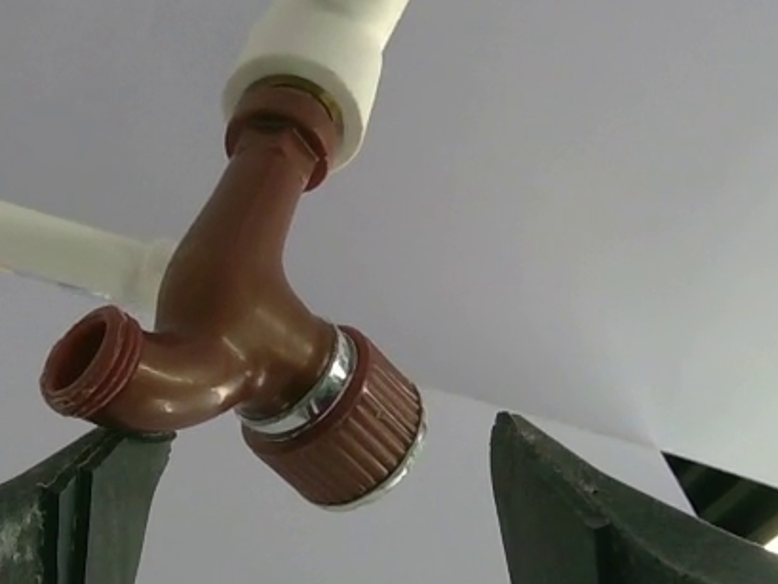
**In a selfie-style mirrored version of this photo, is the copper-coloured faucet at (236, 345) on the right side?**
Yes

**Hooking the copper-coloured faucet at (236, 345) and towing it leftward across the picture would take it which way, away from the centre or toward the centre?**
Away from the centre

